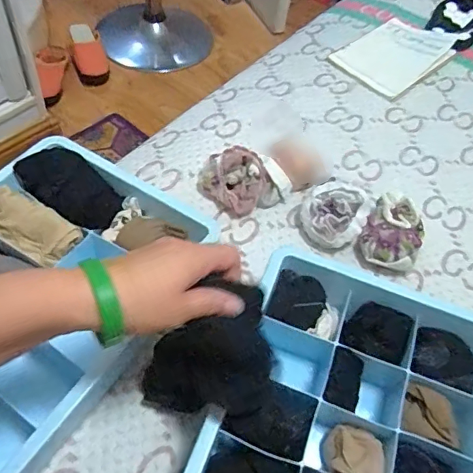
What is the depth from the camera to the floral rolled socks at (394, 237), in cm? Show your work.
Edges: (407, 197), (378, 266)
Physical span across the view ≈ 8.7 cm
Span in pixels = √((407 - 378)² + (266 - 197)²) = 75 px
Focal length ≈ 490 px
Distance from the camera = focal length · physical span / span in pixels = 490 · 8.7 / 75 = 56.8 cm
